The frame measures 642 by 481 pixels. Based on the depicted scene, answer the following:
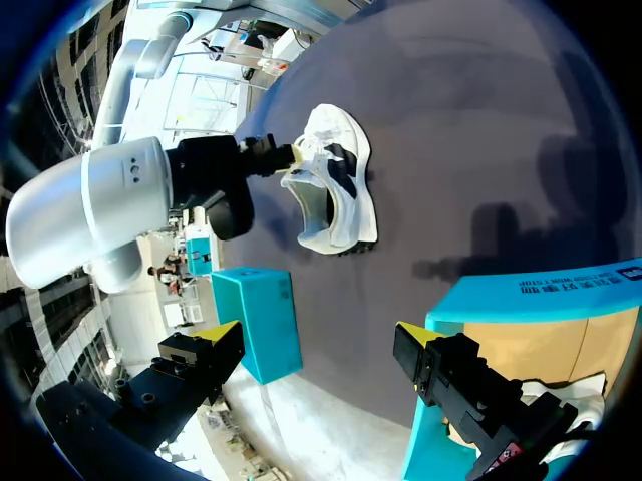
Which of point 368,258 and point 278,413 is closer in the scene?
point 368,258

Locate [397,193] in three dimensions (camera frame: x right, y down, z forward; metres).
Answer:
(0.122, -0.080, 0.307)

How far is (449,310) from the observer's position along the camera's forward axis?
0.139 metres

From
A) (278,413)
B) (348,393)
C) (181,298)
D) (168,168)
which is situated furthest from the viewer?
(181,298)

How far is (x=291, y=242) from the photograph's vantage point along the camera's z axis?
53.4 cm

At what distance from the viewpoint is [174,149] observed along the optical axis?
15.7 centimetres

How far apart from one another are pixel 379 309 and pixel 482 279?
0.187m

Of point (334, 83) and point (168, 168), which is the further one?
point (334, 83)

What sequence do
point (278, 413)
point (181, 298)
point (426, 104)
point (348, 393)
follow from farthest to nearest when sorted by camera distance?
point (181, 298)
point (278, 413)
point (348, 393)
point (426, 104)

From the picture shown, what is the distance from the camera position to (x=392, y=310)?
12.92 inches

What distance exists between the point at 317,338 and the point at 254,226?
16.70 inches

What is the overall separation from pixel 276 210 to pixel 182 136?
4247 millimetres

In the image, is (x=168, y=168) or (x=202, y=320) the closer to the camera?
(x=168, y=168)

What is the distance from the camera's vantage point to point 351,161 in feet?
1.055

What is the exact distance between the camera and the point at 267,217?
624 mm

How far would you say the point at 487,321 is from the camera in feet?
0.362

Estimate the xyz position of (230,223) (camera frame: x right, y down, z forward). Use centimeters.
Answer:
(-9.3, -2.3, 20.9)

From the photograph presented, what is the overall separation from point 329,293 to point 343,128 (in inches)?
12.76

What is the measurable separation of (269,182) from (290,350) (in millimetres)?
486

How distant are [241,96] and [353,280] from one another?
11.410 ft

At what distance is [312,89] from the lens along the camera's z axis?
429 mm

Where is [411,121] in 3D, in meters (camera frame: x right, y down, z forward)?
(0.145, -0.194, 0.268)

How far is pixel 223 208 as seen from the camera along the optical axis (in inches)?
8.03
